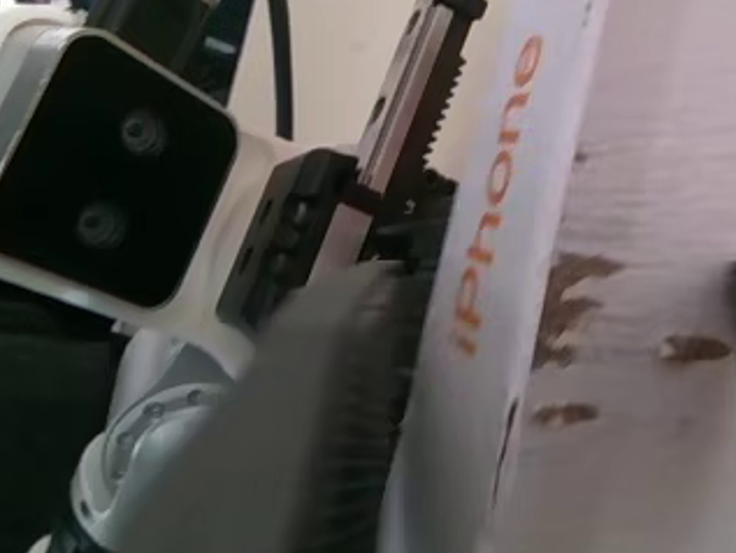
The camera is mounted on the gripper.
Answer this for the image: the point at <228, 170> closer to the camera than the point at <709, 310>? (yes/no)
No.
Please report the distance between the lens and the point at <124, 54>. Answer in cm. Roughly is fine. Tell me briefly.
16 centimetres.
How far off is the point at <727, 431> from whoever took this picture, in cm? Roughly is fine. Tell me briefly.
Looks like 9 centimetres.
The point at <549, 70> and the point at <33, 142>: which is further from the camera? Tell me briefly.
The point at <33, 142> is the farther one.
